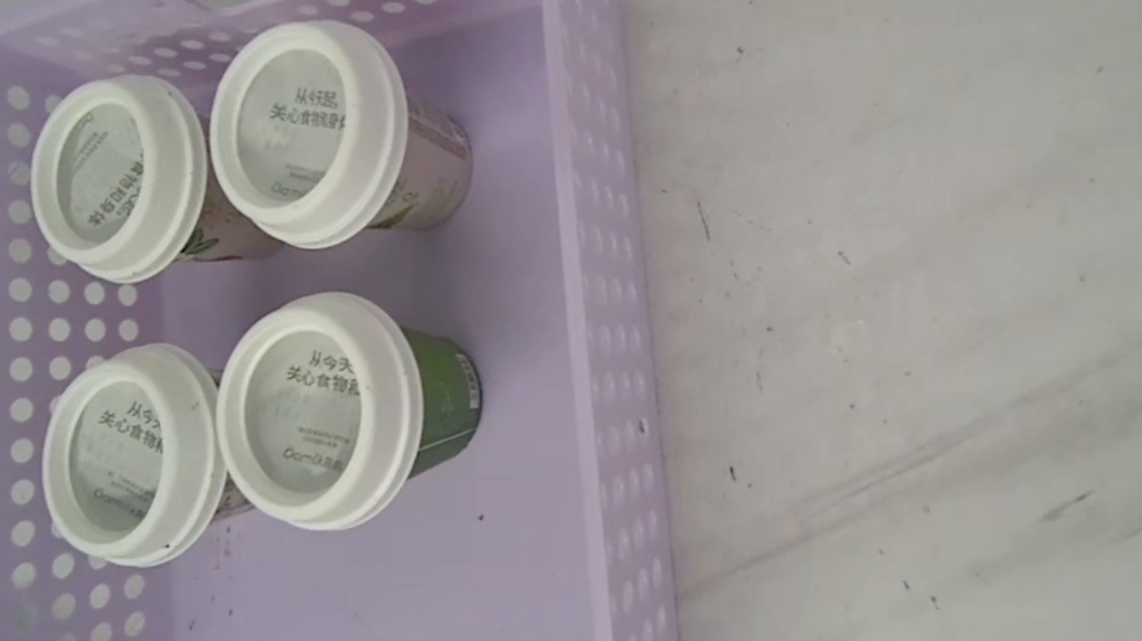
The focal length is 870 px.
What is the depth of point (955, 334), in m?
0.286
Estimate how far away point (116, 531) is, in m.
0.305
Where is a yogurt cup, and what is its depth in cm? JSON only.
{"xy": [337, 156], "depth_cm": 29.0}
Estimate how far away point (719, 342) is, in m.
0.314
